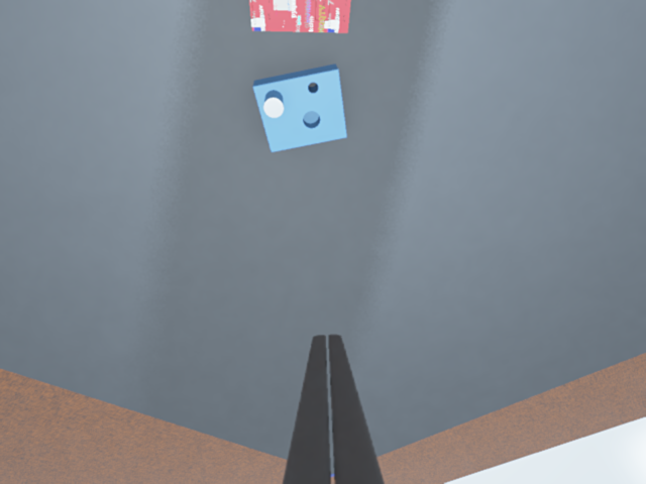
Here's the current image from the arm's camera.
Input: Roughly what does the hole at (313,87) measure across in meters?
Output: 0.009
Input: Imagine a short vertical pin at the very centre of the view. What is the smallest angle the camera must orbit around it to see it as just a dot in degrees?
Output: 40
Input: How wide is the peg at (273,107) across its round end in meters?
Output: 0.015
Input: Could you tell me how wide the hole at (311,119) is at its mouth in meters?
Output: 0.015
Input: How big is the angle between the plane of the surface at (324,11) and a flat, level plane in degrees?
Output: 10
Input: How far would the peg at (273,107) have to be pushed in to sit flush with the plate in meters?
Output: 0.021
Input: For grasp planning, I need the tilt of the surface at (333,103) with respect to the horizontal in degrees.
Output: 0
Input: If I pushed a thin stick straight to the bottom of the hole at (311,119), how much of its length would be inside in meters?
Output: 0.012
